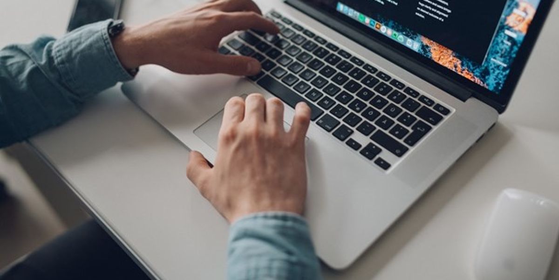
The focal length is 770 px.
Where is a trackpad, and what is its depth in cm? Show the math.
Position in the image: (214, 129)
Edge pixels: (194, 131), (308, 137)
Span in the image = √((308 - 194)² + (137 - 131)²) = 114 px
Physical span ≈ 12.9 cm
Depth = focal length · physical span / span in the image = 770 · 12.9 / 114 = 87.1 cm
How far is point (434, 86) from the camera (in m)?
0.88
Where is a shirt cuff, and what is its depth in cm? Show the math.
Position in the image: (89, 59)
Edge pixels: (72, 31), (105, 87)
Span in the image = √((105 - 72)² + (87 - 31)²) = 65 px
Physical span ≈ 7.6 cm
Depth = focal length · physical span / span in the image = 770 · 7.6 / 65 = 90.0 cm
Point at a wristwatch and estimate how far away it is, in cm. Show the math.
Position in the image: (117, 31)
Edge pixels: (112, 20), (134, 76)
Span in the image = √((134 - 112)² + (76 - 20)²) = 60 px
Physical span ≈ 7.0 cm
Depth = focal length · physical span / span in the image = 770 · 7.0 / 60 = 89.8 cm
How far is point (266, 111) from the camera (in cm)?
83.9
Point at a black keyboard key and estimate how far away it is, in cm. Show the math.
Position in the image: (287, 94)
Edge pixels: (260, 79), (321, 114)
Span in the image = √((321 - 260)² + (114 - 79)²) = 70 px
Physical span ≈ 8.2 cm
Depth = focal length · physical span / span in the image = 770 · 8.2 / 70 = 90.2 cm
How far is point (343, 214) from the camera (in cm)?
77.7
